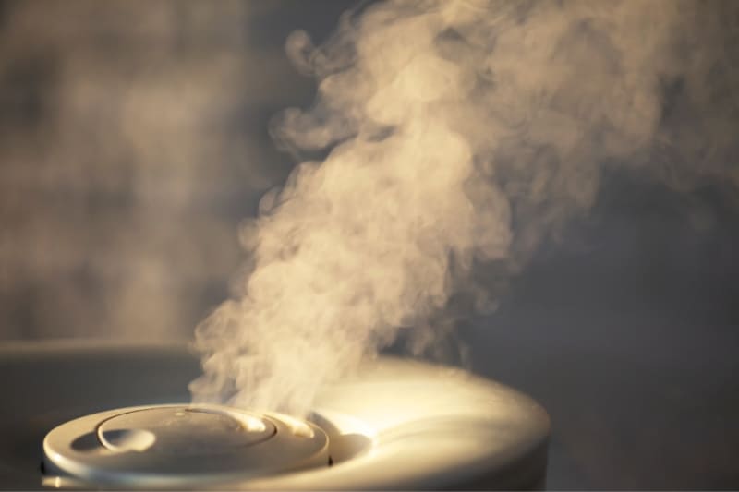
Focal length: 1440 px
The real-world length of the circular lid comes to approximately 4 in.
